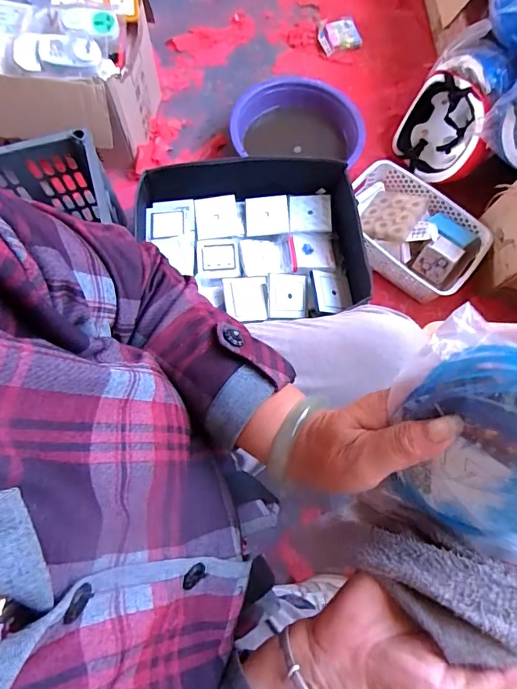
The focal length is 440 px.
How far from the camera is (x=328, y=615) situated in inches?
11.12

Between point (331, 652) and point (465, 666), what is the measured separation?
0.072 m

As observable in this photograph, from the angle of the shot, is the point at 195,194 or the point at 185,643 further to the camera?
the point at 195,194

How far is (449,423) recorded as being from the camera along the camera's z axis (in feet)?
0.766

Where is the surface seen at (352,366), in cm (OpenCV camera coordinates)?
(8.8, 2.0, 42.3)

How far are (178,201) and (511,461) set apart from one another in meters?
0.804

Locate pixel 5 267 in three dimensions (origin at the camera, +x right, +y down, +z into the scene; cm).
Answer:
(-11.7, -3.6, 19.6)

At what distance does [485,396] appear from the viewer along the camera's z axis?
22.3 centimetres

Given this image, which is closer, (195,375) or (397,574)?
(397,574)

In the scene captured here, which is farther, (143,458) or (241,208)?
(241,208)

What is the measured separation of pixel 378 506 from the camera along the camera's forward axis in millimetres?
329

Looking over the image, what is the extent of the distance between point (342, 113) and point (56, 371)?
99.5cm

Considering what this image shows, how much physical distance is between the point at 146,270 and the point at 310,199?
2.097 feet

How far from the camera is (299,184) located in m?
0.882

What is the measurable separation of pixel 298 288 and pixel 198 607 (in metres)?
0.627

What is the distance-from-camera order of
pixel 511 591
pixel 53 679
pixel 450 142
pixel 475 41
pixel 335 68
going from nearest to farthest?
1. pixel 53 679
2. pixel 511 591
3. pixel 475 41
4. pixel 450 142
5. pixel 335 68

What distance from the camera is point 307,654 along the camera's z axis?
277 millimetres

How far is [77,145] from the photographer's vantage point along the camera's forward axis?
73.9 cm

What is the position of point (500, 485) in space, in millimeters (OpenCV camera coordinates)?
(131, 76, 247)

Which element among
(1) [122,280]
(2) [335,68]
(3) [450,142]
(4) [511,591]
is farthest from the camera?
(2) [335,68]

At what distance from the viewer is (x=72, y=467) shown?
225 millimetres

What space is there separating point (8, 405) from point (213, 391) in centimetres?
14.2

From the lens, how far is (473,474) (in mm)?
254
